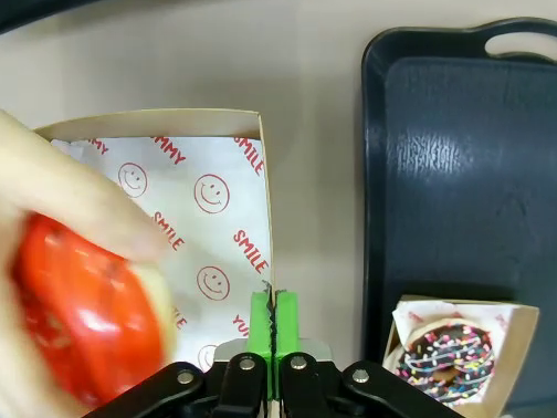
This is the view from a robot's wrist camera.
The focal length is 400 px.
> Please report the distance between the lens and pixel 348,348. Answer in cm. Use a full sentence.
From the lens, pixel 348,348 is about 36.2cm away.
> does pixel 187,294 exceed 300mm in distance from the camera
no
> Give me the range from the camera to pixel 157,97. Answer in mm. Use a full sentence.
The distance from the camera to pixel 157,97 is 329mm.
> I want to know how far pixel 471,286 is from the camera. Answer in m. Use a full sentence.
The distance from the camera to pixel 471,286 is 0.323m.
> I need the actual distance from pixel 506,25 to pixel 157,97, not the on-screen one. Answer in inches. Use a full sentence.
As the crow flies, pixel 506,25 to pixel 157,97 is 11.4in.
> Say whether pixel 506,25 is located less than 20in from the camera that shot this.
yes
